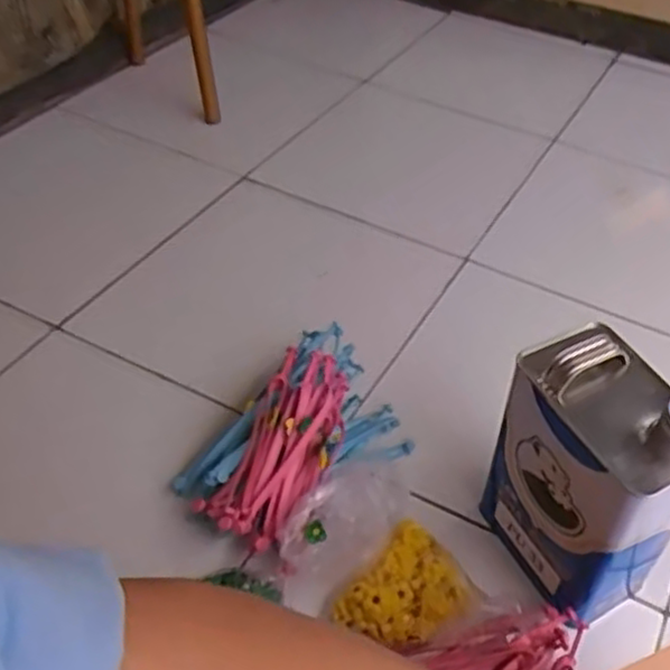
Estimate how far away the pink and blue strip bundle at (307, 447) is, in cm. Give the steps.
Opposite edges: (176, 494), (363, 369)
Real span ≈ 24.0 cm
Span in the image = sqrt((363 - 176)^2 + (494 - 369)^2) = 225 px
Focal length ≈ 750 px
Depth = focal length * real span / span in the image = 750 * 24.0 / 225 = 80.0 cm
